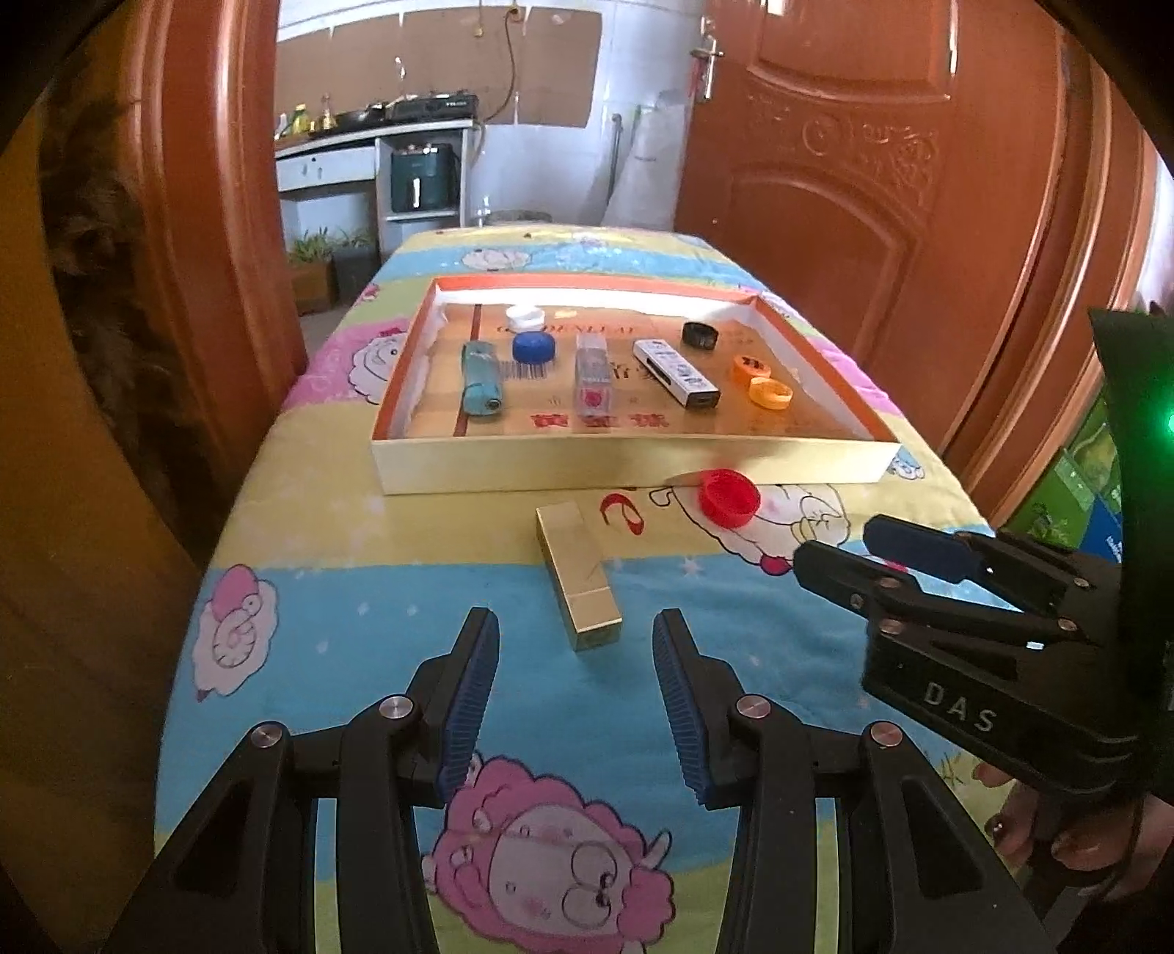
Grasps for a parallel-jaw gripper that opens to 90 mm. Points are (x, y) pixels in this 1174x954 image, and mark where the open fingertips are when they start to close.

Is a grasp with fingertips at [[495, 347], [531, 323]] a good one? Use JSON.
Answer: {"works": false, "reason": "misses"}

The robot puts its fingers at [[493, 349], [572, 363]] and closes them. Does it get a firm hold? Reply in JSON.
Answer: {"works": false, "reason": "blocked"}

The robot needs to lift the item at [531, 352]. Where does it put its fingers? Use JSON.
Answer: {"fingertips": [[519, 371], [560, 343]]}

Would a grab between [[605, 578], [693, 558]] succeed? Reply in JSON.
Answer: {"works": false, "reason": "finger_hits_object"}

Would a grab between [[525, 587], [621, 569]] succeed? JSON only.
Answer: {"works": true}

